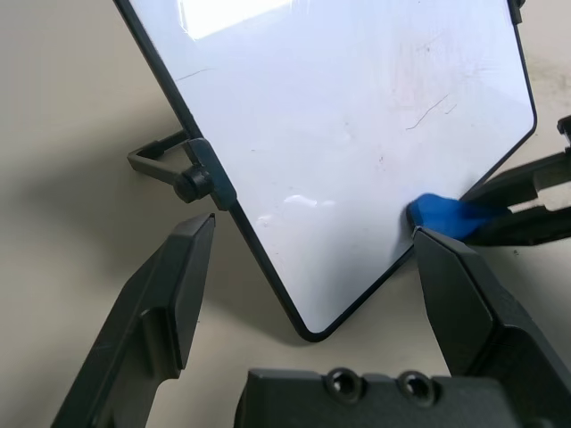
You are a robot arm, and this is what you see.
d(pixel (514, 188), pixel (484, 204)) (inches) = 0.7
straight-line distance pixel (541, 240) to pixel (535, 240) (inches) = 0.1
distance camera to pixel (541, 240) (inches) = 7.7
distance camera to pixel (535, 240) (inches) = 7.8
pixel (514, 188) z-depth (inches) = 8.4
